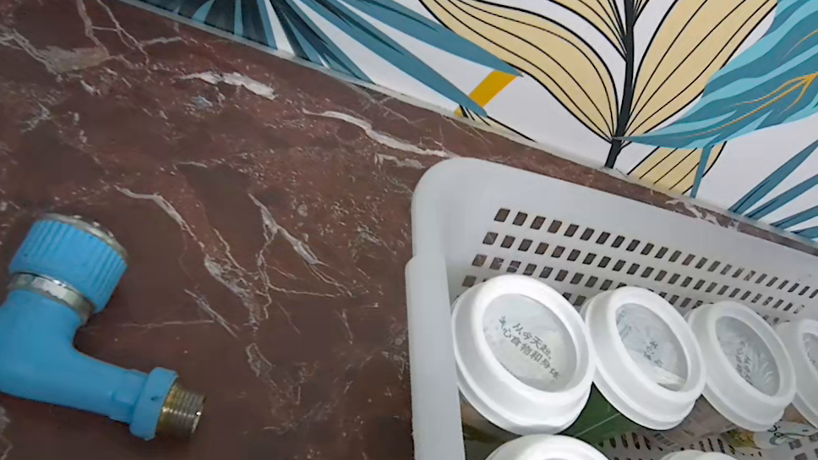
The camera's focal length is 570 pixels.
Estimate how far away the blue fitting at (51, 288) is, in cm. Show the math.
Physical size ~ 7.1 cm
Edge pixels: (33, 401), (63, 215)
Size in the image = sqrt((63 - 33)**2 + (401 - 215)**2) = 188 px
Distance = focal length * physical size / size in the image = 570 * 7.1 / 188 = 21.5 cm
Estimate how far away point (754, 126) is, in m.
0.541
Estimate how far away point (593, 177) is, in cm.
50.0
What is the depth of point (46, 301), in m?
0.228
